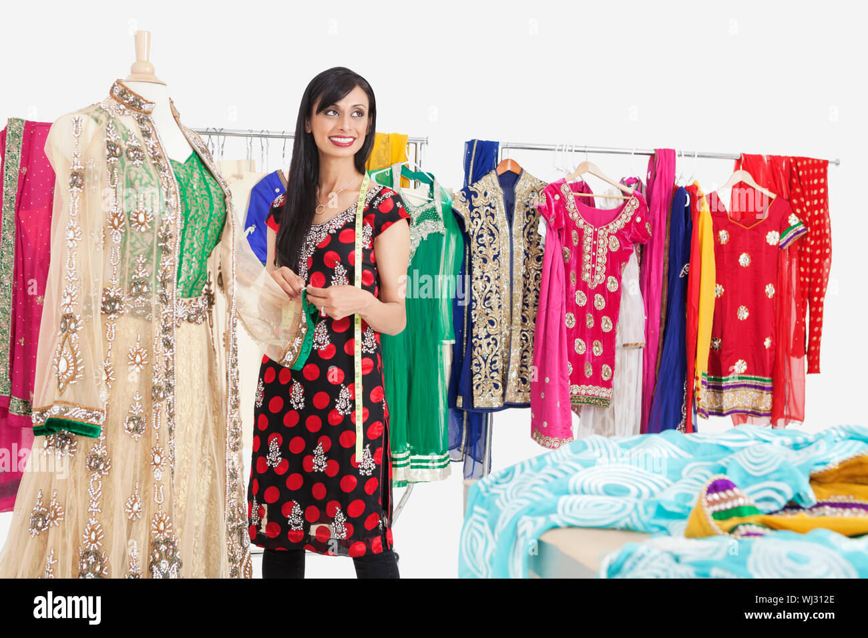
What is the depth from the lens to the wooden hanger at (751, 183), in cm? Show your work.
Edge pixels: (740, 169), (772, 199)
Real size parallel to the image plane ≈ 18.4 cm
Size in the image = √((772 − 740)² + (199 − 169)²) = 44 px
Focal length ≈ 740 px
Distance = focal length × real size ÷ size in the image = 740 × 18.4 ÷ 44 = 309.5 cm
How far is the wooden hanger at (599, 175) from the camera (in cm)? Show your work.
Edge pixels: (567, 176), (633, 191)
Real size parallel to the image plane ≈ 28.0 cm
Size in the image = √((633 − 567)² + (191 − 176)²) = 68 px
Distance = focal length × real size ÷ size in the image = 740 × 28.0 ÷ 68 = 304.7 cm
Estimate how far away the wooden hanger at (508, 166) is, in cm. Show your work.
Edge pixels: (496, 169), (521, 168)
Real size parallel to the image plane ≈ 10.2 cm
Size in the image = √((521 − 496)² + (169 − 168)²) = 25 px
Distance = focal length × real size ÷ size in the image = 740 × 10.2 ÷ 25 = 301.9 cm
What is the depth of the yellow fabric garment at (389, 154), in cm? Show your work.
Edge pixels: (367, 160), (407, 160)
Real size parallel to the image plane ≈ 15.5 cm
Size in the image = 407 − 367 = 40 px
Distance = focal length × real size ÷ size in the image = 740 × 15.5 ÷ 40 = 286.8 cm
